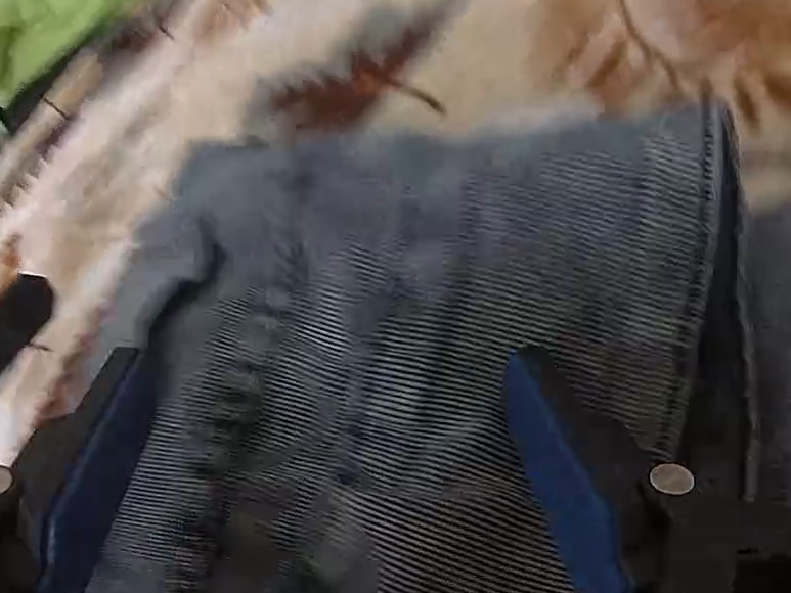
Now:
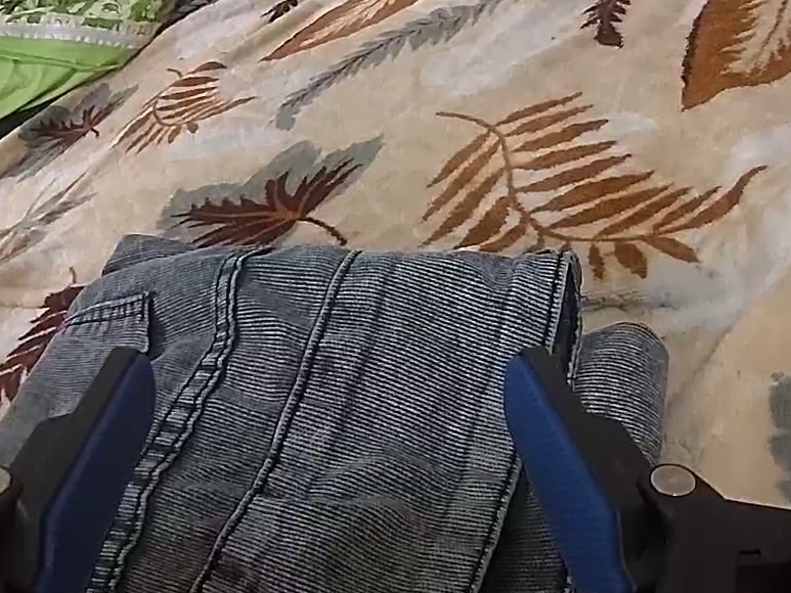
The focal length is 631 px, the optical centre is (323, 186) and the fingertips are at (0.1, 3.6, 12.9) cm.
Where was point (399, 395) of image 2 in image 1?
[509, 328]
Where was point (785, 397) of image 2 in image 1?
out of view
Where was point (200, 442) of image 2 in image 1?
[271, 414]
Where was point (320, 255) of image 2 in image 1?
[398, 147]
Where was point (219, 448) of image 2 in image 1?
[293, 421]
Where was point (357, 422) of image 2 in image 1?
[457, 372]
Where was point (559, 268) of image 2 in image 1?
[708, 130]
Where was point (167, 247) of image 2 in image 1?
[234, 156]
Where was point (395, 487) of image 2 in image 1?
[507, 462]
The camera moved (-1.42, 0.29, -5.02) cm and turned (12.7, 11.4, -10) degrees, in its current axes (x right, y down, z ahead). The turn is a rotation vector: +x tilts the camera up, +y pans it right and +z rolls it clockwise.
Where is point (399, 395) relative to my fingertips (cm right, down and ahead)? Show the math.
Match in image 1: (509, 328)
Lens distortion: small
Without the rotation = (509, 328) rotated by (-12.7, -11.4, 10) degrees = (347, 499)
Disparity in y = 499 - 395 = 104 px
Pixels from centre = 499 - 186 = 313 px
Depth = (focal length * move down - pixels from centre * move ahead) / disparity = (631 * 0.29 - 313 * (-5.02)) / 104 = (182.99 - (-1571.26)) / 104 = 1754.25 / 104 = 16.9 cm
Right of the camera ≈ 2.1 cm
Down from the camera ≈ 5.8 cm
Offset = (right, down, depth) - fingertips = (2.1, 5.8, 16.9) - (0.1, 3.6, 12.9) = (2.0, 2.2, 4.0) cm
Is that point where the fingertips would close? no
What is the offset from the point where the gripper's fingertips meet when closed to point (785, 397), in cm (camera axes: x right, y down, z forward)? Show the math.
Match in image 1: out of view, so can't triangulate
Depth by eye ≈ 13.6 cm
Right of the camera ≈ 13.1 cm
Down from the camera ≈ 6.0 cm
Offset = (right, down, depth) - fingertips = (13.1, 6.0, 13.6) - (0.1, 3.6, 12.9) = (13.0, 2.4, 0.7) cm
Is that point where the fingertips would close? no
